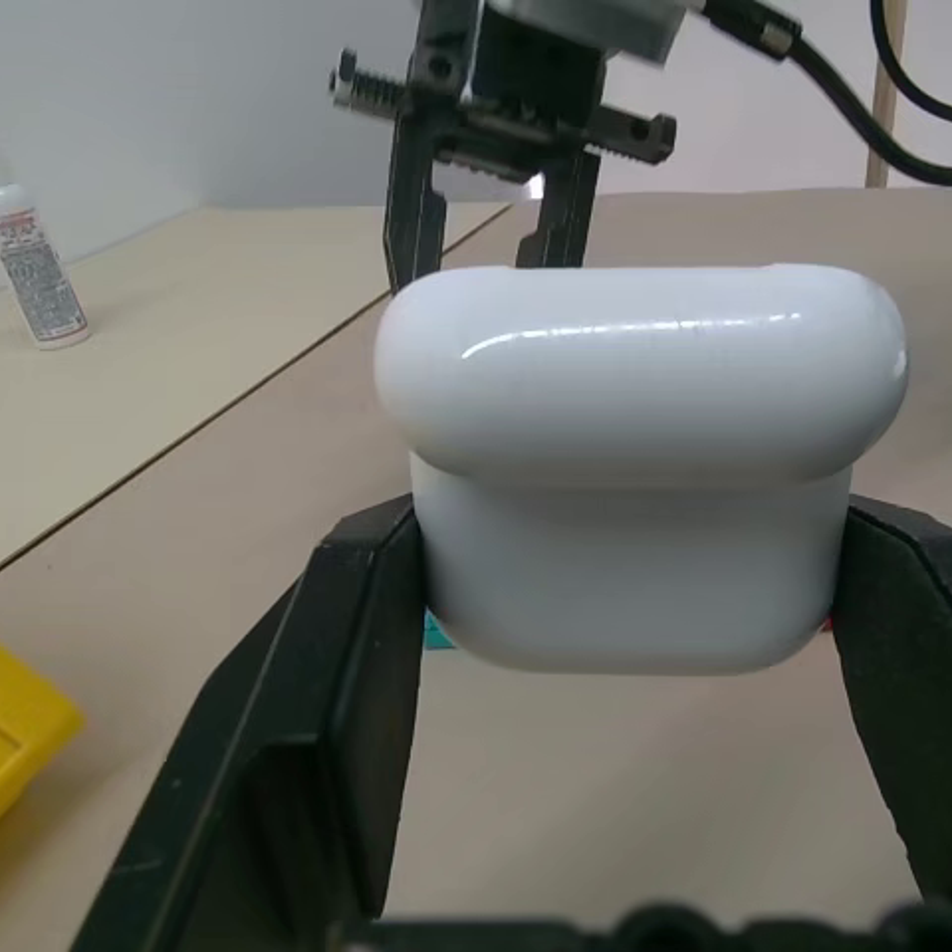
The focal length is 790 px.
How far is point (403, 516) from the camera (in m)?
0.090
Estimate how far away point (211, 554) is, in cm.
30.0
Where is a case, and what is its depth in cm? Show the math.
Pixel: (637, 475)
Opposite edges: (412, 472), (852, 469)
Size in pixels = √((852 − 412)² + (472 − 469)²) = 440 px
Real size ≈ 4.6 cm
Depth = focal length × real size / size in pixels = 790 × 4.6 / 440 = 8.3 cm
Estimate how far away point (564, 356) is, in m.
0.072
